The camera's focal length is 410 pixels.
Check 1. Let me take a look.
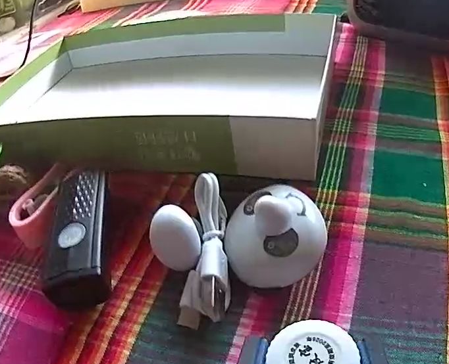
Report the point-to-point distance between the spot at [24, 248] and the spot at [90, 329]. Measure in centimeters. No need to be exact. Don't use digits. Seven centimetres.
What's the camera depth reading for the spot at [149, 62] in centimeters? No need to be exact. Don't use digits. Thirty-three centimetres.
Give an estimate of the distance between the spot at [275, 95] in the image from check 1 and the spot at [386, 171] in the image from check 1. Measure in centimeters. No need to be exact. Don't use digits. Nine centimetres.
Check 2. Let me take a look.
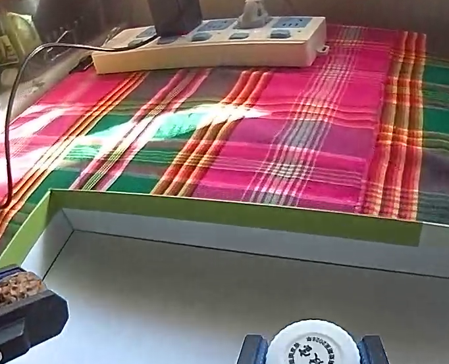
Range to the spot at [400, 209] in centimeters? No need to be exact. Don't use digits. Twenty centimetres.
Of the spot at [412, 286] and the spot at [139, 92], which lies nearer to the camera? The spot at [412, 286].
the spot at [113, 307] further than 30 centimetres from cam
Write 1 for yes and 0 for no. 0
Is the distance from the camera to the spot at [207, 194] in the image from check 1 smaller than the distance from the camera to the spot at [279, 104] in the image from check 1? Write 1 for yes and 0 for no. 1
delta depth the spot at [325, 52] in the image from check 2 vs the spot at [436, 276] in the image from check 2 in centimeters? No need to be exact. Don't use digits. Twenty centimetres.
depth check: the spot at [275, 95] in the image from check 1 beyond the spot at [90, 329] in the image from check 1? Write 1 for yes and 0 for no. 1
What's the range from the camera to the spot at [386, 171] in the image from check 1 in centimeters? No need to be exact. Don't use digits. Nineteen centimetres.
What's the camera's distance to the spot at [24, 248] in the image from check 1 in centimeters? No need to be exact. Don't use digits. Nineteen centimetres.
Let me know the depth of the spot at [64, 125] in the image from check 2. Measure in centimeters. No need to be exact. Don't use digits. Thirty-seven centimetres.
